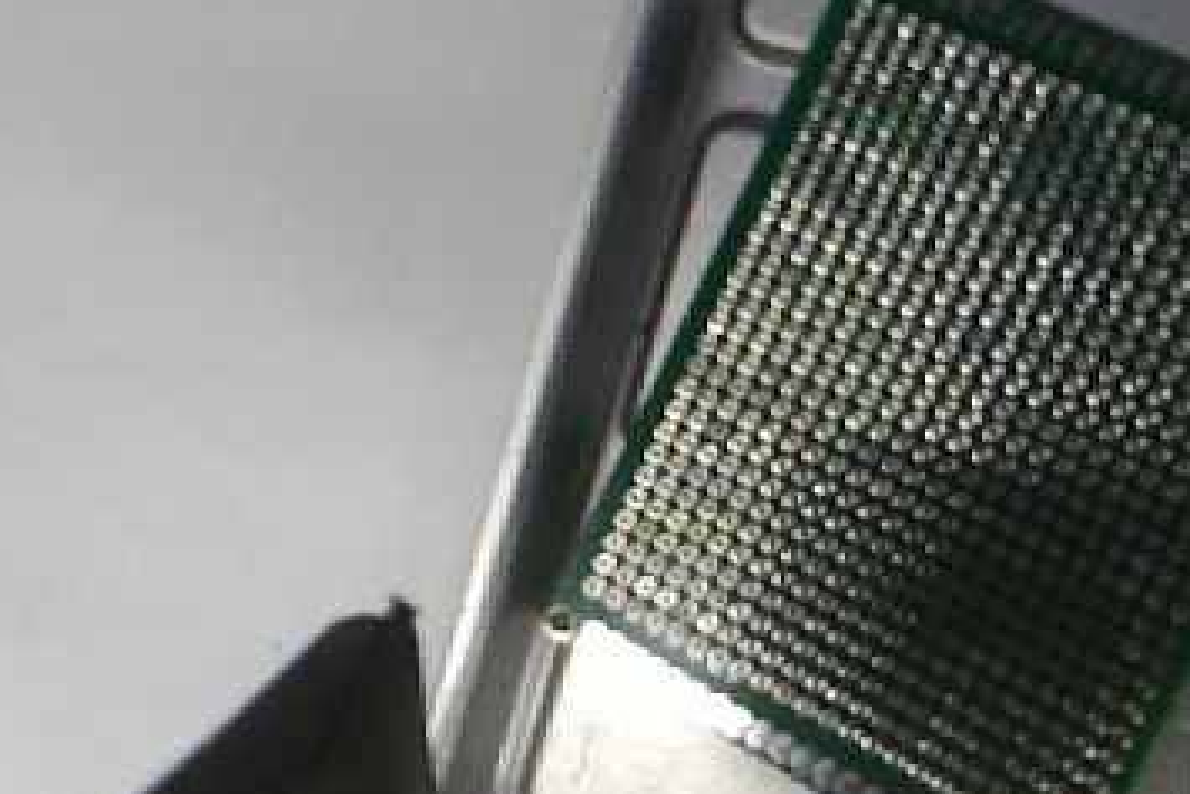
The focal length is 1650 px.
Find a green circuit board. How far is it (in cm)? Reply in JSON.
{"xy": [1027, 316], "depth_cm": 16.1}
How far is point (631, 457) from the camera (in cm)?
17.1
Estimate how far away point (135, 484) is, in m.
0.194
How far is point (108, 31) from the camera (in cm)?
20.0
